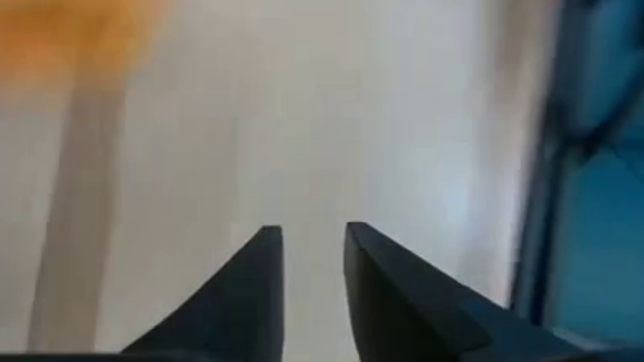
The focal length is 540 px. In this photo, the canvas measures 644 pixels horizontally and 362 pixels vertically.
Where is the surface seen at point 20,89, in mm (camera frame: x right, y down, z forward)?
(-66, -20, 109)

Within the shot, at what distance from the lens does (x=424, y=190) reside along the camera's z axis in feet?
0.542

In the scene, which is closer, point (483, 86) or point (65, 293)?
point (65, 293)

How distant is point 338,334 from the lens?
0.504 ft

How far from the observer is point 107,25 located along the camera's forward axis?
11.7cm

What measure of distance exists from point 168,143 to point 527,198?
0.122 m

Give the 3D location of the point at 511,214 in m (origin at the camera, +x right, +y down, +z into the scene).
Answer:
(0.061, 0.011, 0.183)

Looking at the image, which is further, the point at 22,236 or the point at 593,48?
the point at 593,48

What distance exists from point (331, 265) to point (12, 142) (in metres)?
0.087

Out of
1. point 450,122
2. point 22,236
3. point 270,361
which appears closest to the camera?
point 270,361

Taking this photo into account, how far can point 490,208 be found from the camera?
17.9cm

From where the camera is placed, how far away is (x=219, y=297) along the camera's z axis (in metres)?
0.072

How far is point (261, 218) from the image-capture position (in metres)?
0.139

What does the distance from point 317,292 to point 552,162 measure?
97 millimetres

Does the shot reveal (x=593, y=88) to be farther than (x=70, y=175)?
Yes

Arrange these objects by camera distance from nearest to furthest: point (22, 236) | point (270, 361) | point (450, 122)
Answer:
point (270, 361) → point (22, 236) → point (450, 122)

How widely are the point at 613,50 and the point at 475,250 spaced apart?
8.6 centimetres

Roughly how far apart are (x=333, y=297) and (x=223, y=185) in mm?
46

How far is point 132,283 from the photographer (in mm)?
124

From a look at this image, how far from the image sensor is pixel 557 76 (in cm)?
19.0

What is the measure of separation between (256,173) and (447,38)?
0.075 meters

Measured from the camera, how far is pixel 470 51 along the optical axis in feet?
0.561

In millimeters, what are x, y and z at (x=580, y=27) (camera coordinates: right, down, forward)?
(89, -53, 192)
